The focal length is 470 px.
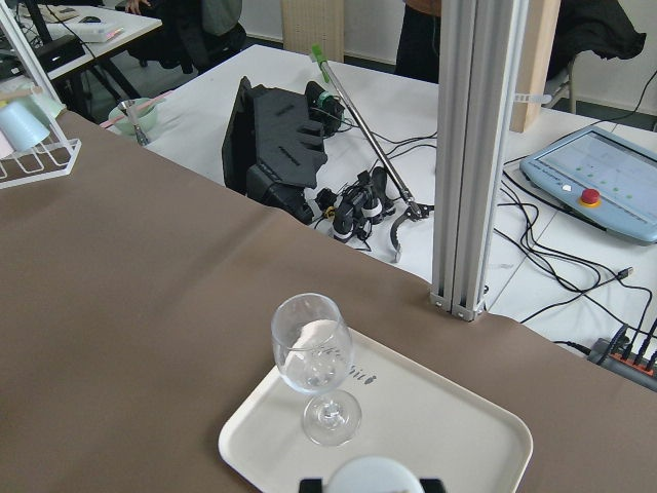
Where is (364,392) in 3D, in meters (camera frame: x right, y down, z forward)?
(0.043, 0.181, 0.582)

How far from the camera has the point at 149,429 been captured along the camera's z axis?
1.933ft

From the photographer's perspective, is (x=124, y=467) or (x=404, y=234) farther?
(x=404, y=234)

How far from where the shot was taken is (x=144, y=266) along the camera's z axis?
79.9cm

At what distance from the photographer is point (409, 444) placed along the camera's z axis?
1.745 feet

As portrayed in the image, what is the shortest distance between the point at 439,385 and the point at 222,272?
381 millimetres

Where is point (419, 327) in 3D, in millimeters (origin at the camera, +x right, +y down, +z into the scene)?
(120, 110, 636)

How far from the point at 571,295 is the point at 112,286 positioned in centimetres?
74.4

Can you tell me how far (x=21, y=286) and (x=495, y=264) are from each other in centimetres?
81.6

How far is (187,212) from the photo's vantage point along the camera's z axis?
0.89 metres

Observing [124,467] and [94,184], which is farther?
[94,184]

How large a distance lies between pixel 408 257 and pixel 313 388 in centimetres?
45.7

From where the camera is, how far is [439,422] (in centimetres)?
54.4

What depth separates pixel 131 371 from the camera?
653 millimetres

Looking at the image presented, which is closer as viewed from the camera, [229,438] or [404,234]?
[229,438]

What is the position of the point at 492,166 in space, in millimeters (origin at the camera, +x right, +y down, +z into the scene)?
(156, -75, 457)

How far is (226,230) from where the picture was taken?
83.5 centimetres

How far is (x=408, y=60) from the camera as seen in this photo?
63.08 inches

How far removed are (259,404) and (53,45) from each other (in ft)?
5.94

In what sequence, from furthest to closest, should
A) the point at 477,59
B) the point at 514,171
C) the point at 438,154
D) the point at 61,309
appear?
the point at 514,171 > the point at 61,309 > the point at 438,154 > the point at 477,59

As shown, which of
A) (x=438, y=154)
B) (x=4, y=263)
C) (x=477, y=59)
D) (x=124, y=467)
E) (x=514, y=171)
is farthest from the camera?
(x=514, y=171)

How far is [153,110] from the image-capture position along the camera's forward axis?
4.351ft

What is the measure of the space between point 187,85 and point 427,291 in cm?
117.6
